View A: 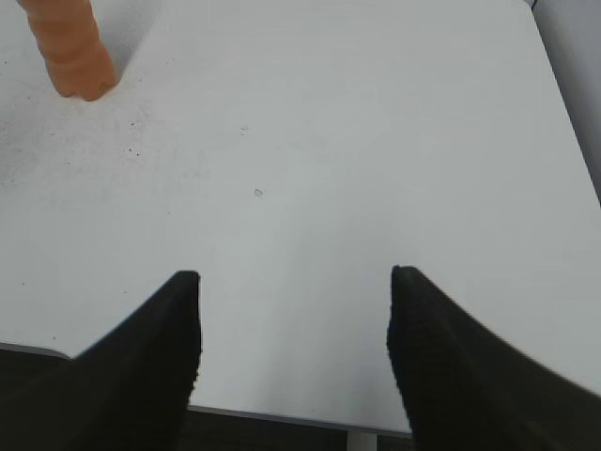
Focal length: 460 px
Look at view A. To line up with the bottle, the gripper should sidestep left.
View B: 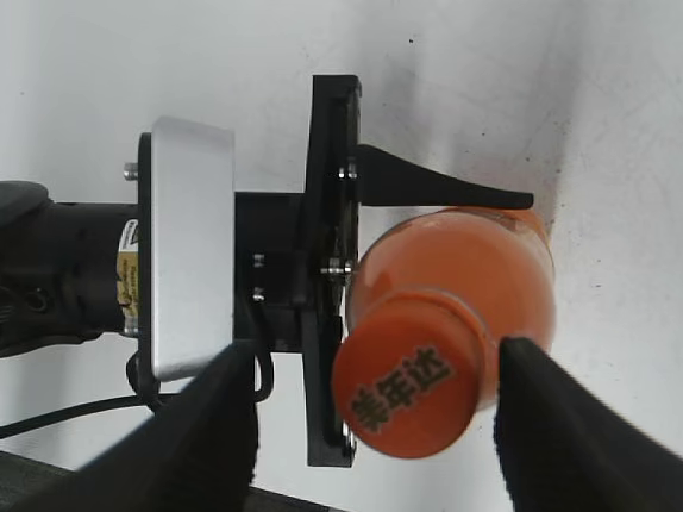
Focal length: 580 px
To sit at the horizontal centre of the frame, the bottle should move left.
